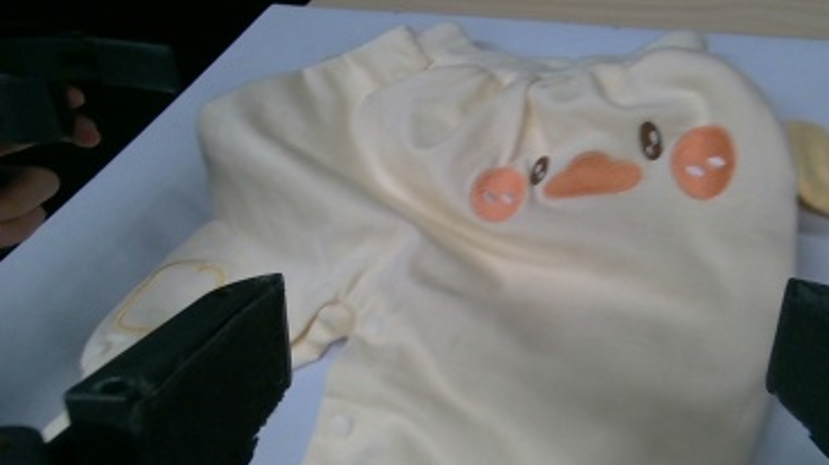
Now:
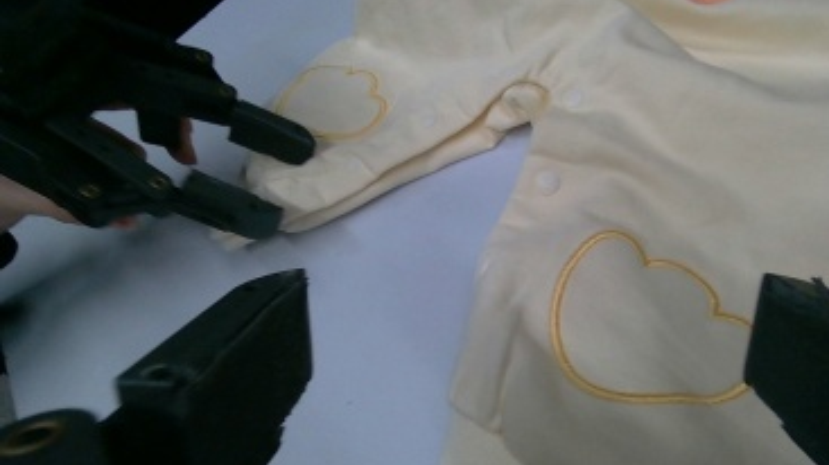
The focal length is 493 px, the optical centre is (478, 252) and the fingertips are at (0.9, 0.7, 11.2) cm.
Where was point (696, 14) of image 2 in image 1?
[486, 229]
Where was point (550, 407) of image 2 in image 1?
out of view
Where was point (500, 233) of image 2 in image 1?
out of view
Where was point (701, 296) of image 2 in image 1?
out of view
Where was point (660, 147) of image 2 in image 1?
[442, 387]
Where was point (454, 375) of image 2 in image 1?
out of view
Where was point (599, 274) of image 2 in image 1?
out of view
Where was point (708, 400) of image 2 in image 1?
out of view
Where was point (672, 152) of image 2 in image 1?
[451, 393]
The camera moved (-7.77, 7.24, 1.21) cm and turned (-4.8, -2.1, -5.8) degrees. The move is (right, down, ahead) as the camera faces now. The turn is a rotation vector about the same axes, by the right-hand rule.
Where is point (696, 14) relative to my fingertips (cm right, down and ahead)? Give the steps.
Match in image 1: (486, 229)
Lens distortion: small
With the camera's turn undone = (486, 229) rotated by (4.8, 2.1, 5.8) degrees = (509, 189)
Shift in x = 509 - 696 = -187 px
Pixels from centre = 509 - 478 = 31 px
Depth = (focal length * move right - pixels from centre * move ahead) / shift = (493 * (-7.77) - 31 * 1.21) / (-187) = (-3830.61 - 37.51) / (-187) = -3868.12 / (-187) = 20.7 cm
Right of the camera ~ 9.3 cm
Down from the camera ~ -10.1 cm
From the fingertips = (right, down, depth) - fingertips = (9.3, -10.1, 20.7) - (0.9, 0.7, 11.2) = (8.4, -10.8, 9.5) cm
Is that point where the fingertips would close? no
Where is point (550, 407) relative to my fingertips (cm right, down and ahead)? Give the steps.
Match in image 1: out of view, so can't triangulate
Depth ~ 14.0 cm
Right of the camera = (x - centre x) * depth / focal length = (550 - 478) * 14.0 / 493 = 2.0 cm
Down from the camera = (y - centre y) * depth / focal length = (407 - 252) * 14.0 / 493 = 4.4 cm
From the fingertips = (right, down, depth) - fingertips = (2.0, 4.4, 14.0) - (0.9, 0.7, 11.2) = (1.1, 3.7, 2.8) cm
Is that point where the fingertips would close? no
